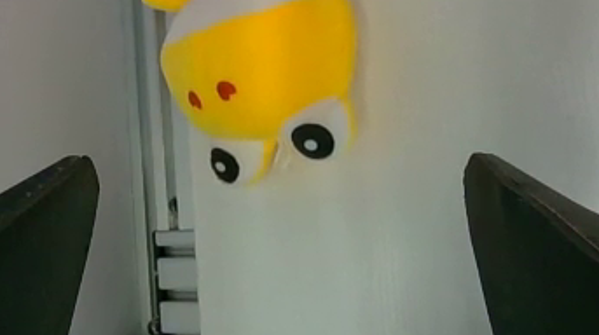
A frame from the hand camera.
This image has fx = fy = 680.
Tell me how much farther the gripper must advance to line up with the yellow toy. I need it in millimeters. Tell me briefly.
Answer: Approx. 161 millimetres.
